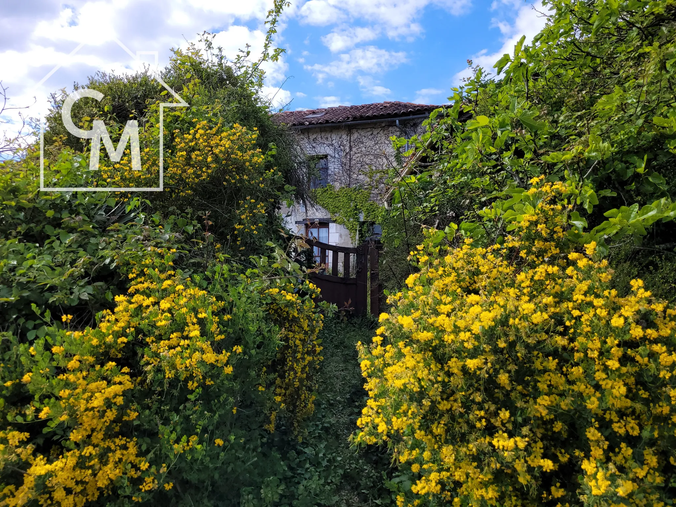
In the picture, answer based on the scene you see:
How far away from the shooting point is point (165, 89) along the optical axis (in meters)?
6.29

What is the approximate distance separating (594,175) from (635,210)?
1.99 ft

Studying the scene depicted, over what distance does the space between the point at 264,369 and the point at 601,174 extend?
98.3 inches

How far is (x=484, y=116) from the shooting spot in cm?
242

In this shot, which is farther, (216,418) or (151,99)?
(151,99)

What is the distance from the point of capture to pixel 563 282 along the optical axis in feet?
6.47

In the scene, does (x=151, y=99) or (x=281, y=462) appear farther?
(x=151, y=99)

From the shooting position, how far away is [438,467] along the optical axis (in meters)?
1.98

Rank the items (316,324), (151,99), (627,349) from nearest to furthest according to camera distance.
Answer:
(627,349) → (316,324) → (151,99)

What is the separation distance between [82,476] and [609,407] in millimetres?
2191

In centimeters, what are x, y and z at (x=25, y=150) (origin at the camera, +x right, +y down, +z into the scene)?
(-261, -86, 332)

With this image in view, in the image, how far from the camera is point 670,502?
1528mm

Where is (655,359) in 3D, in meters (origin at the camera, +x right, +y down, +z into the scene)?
(1.30, 0.43, 1.63)

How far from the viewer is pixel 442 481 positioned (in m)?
2.17

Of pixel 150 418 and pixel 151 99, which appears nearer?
pixel 150 418

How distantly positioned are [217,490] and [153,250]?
1.51 meters

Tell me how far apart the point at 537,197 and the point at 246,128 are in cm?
412

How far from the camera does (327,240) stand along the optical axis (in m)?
12.8

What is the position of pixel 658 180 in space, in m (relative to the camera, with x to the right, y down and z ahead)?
(1.80, -0.41, 2.23)

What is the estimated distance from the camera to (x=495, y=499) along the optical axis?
180cm

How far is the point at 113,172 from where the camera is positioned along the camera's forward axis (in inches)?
156

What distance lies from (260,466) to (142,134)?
3.78m

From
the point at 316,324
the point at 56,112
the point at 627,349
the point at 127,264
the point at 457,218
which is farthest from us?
the point at 56,112
